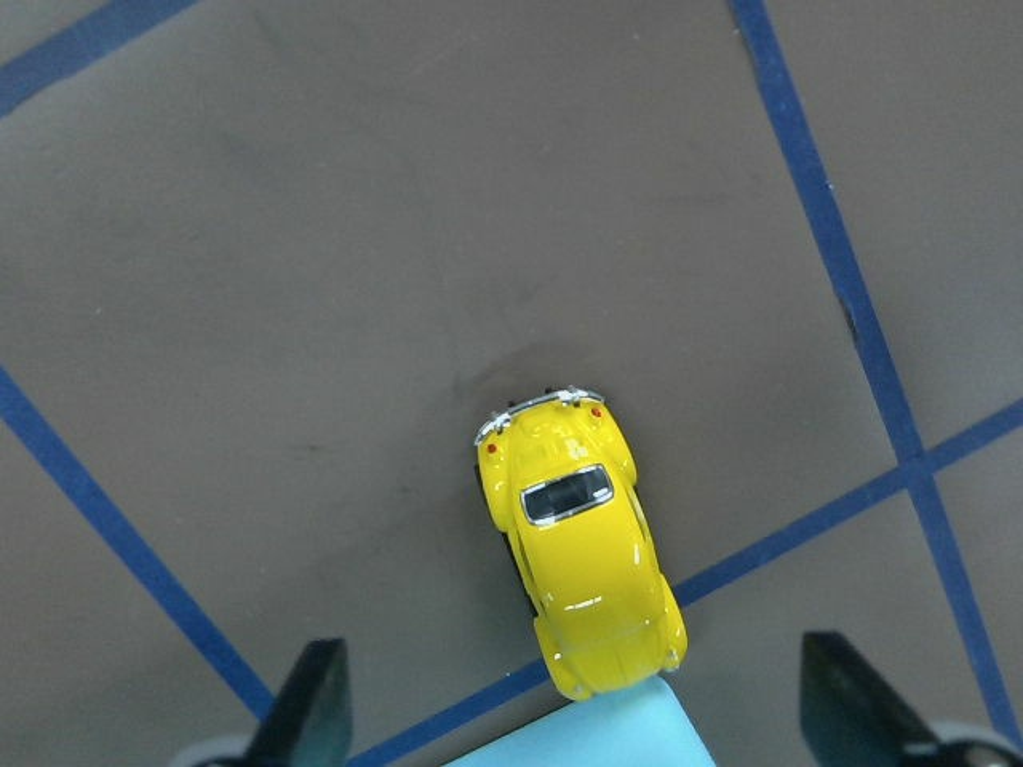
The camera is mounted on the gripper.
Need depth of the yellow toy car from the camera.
That's 210 mm.

